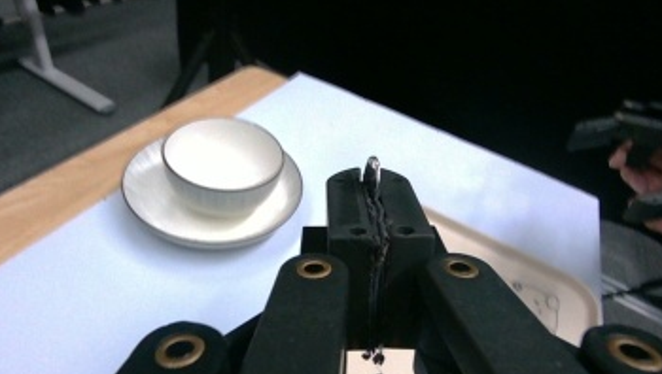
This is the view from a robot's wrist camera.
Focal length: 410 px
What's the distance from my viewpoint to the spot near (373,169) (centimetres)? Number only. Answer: 10.7
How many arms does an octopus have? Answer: Eight arms
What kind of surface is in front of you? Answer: It's a wooden table mostly covered by a white sheet.
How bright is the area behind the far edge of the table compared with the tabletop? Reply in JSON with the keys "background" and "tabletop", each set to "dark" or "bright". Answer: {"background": "dark", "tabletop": "bright"}
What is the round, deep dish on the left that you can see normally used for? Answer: It's normally used for holding and serving food such as soup, rice or cereal.
